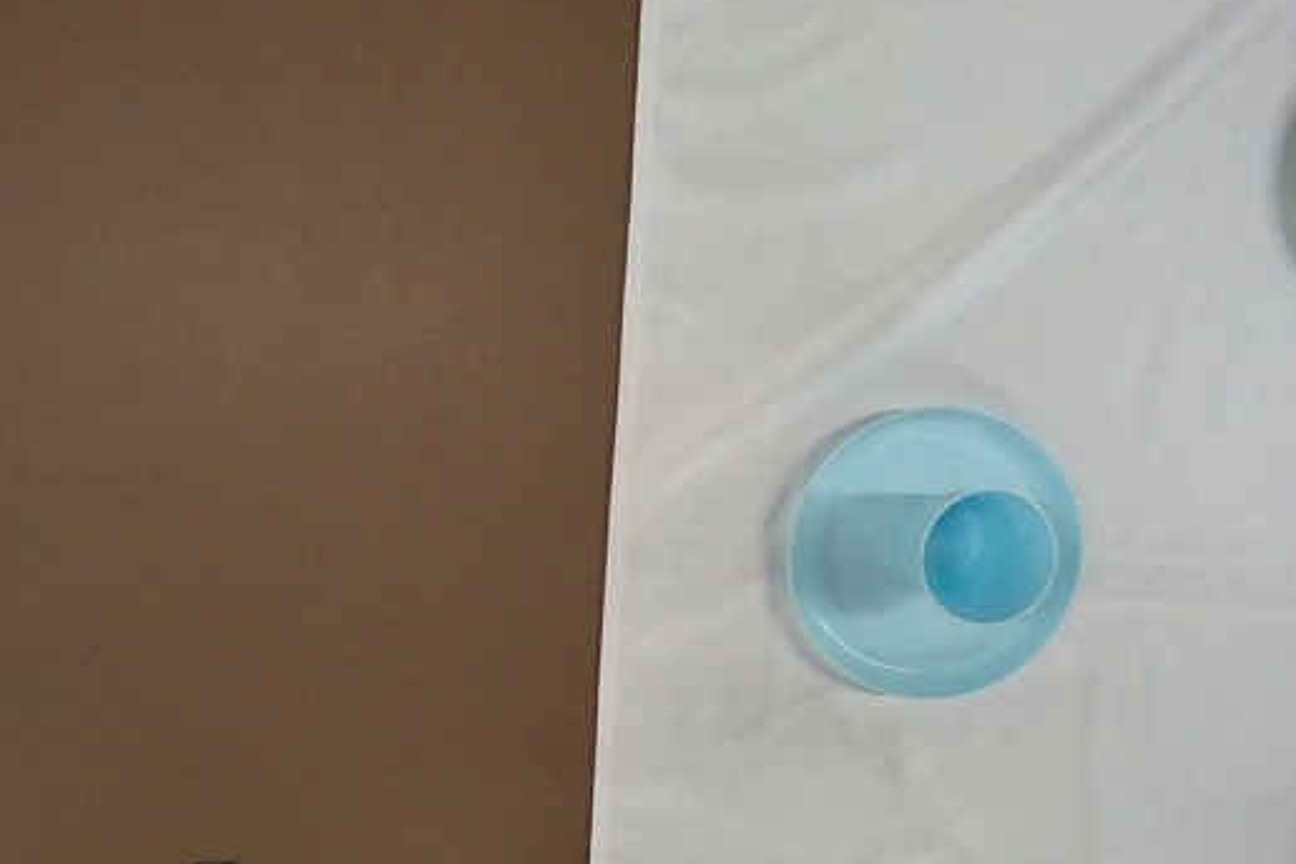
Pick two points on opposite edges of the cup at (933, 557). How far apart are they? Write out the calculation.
Actual size ≈ 12.9 cm
Endpoints: (837, 557), (1058, 557)
Size in pixels = 1058 - 837 = 221 px
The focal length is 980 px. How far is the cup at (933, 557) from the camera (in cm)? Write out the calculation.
Depth = focal length × actual size / size in pixels = 980 × 12.9 / 221 = 57.2 cm
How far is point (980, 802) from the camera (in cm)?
64.8
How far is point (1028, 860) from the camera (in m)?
0.653
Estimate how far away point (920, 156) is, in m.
0.588
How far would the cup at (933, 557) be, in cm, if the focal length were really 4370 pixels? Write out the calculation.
Depth = focal length × actual size / size in pixels = 4370 × 12.9 / 221 = 255.1 cm
